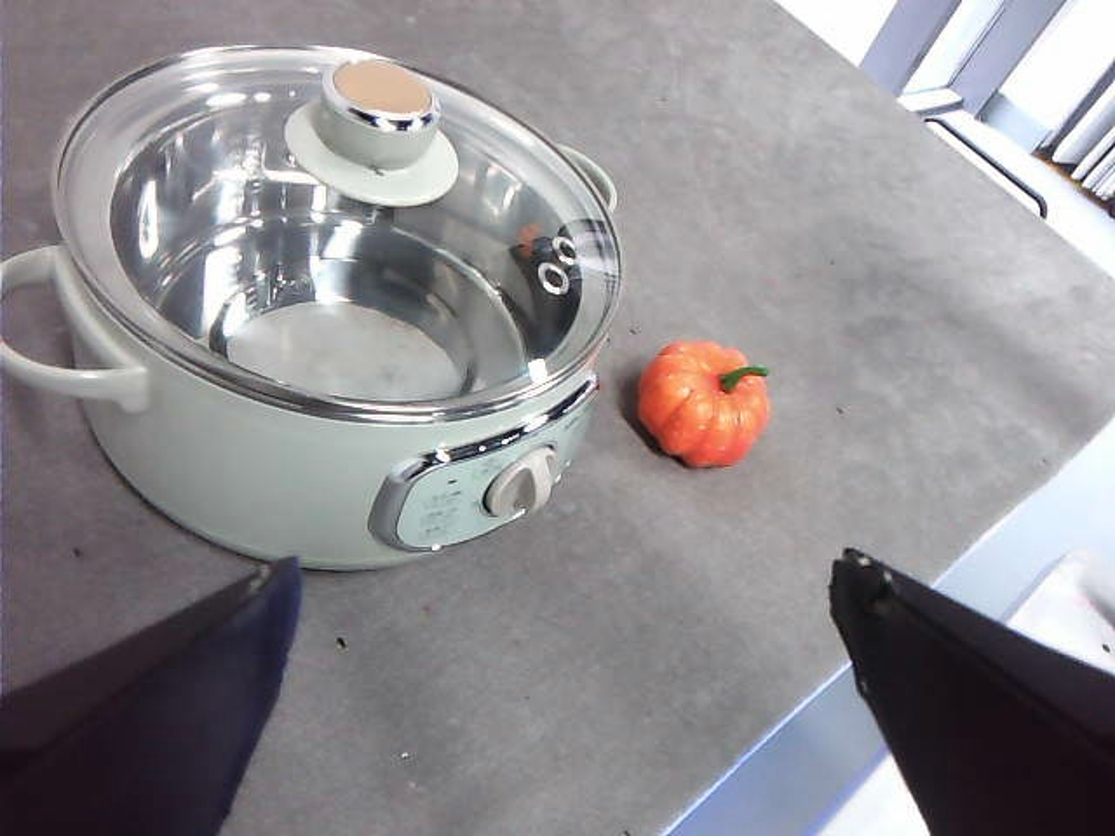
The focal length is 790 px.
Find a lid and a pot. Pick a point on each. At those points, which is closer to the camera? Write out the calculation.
Lid: at (340, 225), depth ≈ 45.4 cm
Pot: at (260, 472), depth ≈ 30.9 cm
Comparison: 30.9 < 45.4
Closer: pot
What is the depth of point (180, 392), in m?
0.288
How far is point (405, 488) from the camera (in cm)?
31.5
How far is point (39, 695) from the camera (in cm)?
8.6
